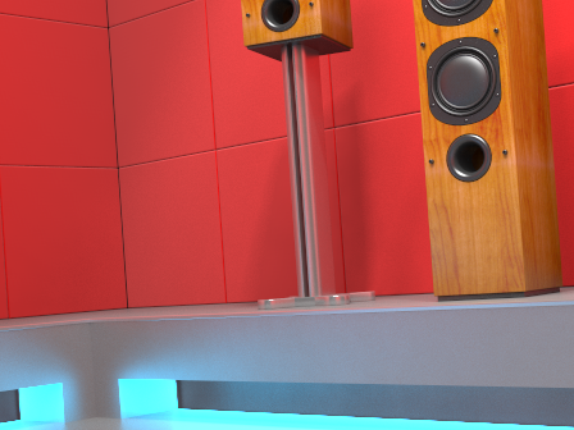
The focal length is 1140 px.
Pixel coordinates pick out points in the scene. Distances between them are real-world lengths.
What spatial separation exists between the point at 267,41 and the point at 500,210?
75 cm

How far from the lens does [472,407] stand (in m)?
2.35

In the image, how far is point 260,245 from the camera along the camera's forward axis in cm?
356

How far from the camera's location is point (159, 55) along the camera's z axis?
12.7 ft

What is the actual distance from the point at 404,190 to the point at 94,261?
125cm

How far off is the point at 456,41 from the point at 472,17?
0.06 meters

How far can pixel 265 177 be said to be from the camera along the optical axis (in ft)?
11.6

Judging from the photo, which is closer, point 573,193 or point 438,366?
point 438,366

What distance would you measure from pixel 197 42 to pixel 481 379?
77.5 inches

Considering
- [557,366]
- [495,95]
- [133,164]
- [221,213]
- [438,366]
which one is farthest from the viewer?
[133,164]

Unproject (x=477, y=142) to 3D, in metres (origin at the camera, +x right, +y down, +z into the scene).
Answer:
(0.39, -0.15, 2.39)

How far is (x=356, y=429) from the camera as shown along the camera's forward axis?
2.34 m

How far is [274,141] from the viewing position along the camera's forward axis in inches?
138

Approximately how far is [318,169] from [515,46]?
62 centimetres

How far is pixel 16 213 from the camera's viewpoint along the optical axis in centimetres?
369

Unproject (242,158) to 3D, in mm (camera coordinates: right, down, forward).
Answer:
(-141, -180, 3608)

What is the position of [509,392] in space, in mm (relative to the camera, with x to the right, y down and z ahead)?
(446, 357, 2289)

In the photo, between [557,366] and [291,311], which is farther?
[291,311]

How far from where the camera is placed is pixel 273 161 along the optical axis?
139 inches

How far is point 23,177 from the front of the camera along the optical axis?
147 inches

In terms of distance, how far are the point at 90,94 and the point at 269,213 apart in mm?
870

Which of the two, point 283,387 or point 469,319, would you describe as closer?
point 469,319

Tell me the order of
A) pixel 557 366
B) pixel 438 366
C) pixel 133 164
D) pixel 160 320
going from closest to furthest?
pixel 557 366
pixel 438 366
pixel 160 320
pixel 133 164
